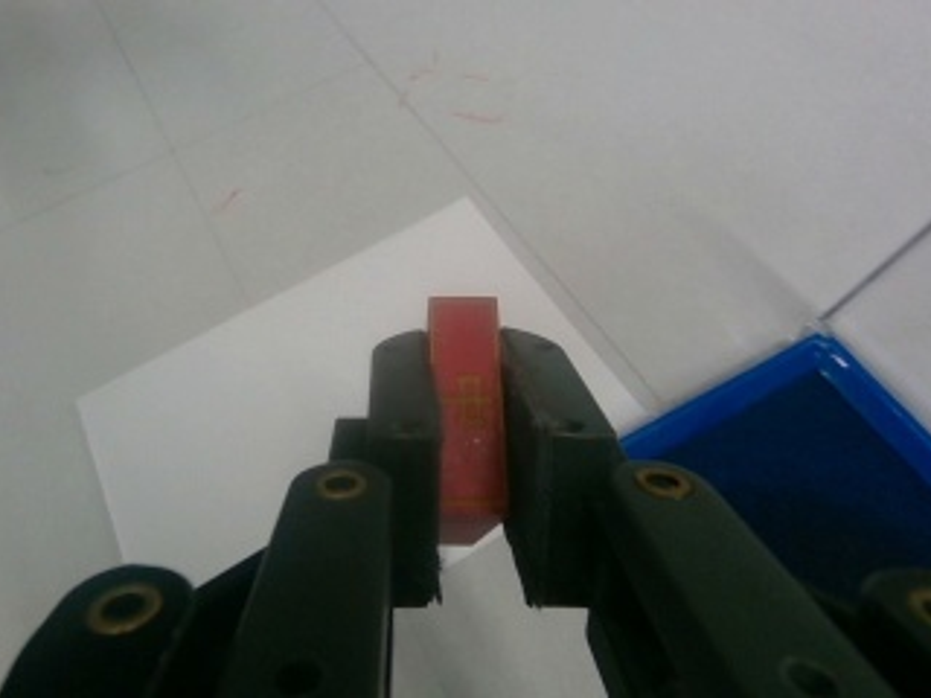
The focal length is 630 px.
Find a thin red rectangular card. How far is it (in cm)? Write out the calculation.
Position in the image: (464, 399)
Edges: (463, 296), (472, 541)
Size in pixels = √((472 − 463)² + (541 − 296)²) = 245 px
Physical size ≈ 3.9 cm
Distance = focal length × physical size / size in pixels = 630 × 3.9 / 245 = 10.0 cm
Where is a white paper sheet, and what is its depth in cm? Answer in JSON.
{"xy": [228, 423], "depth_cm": 19.4}
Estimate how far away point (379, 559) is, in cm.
5.9
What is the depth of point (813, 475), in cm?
15.2
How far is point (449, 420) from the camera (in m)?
0.092
